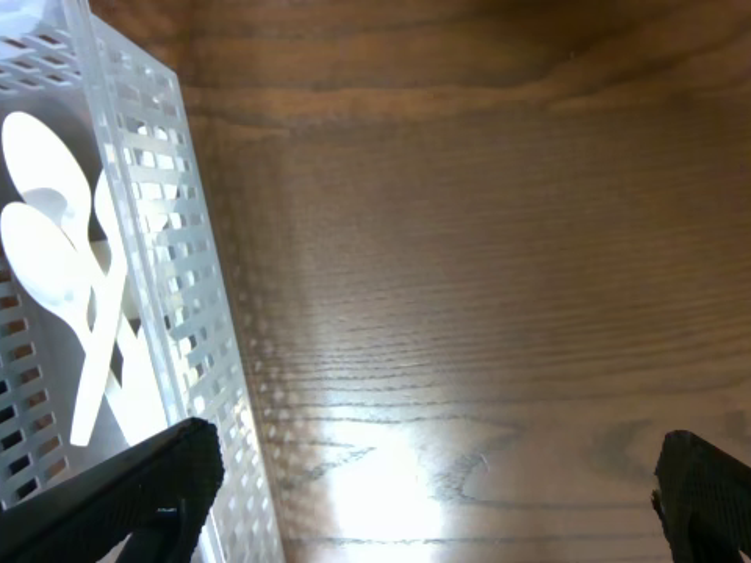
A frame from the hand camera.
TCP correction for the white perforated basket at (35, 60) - left: 17.6 cm and up: 6.7 cm
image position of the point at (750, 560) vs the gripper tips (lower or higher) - lower
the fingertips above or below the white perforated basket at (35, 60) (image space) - below
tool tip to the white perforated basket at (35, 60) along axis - 16.7 cm
